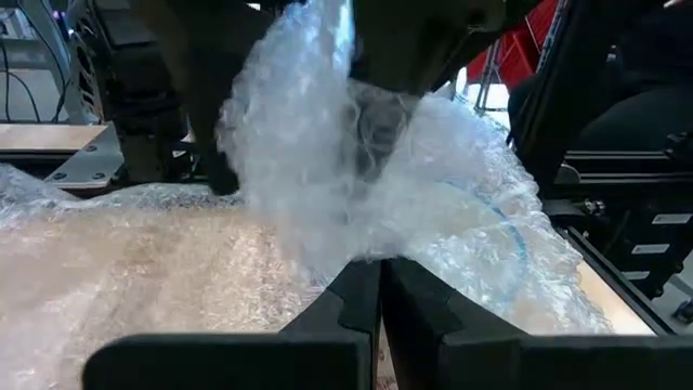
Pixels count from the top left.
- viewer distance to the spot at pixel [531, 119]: 312 mm.
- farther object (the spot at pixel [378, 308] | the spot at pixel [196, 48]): The spot at pixel [196, 48].
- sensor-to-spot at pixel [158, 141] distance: 283 mm.
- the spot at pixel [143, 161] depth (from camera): 288 mm.
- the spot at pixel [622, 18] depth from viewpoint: 265 mm.
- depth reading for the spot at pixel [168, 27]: 125 mm.
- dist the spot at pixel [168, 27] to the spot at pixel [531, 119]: 295 mm.
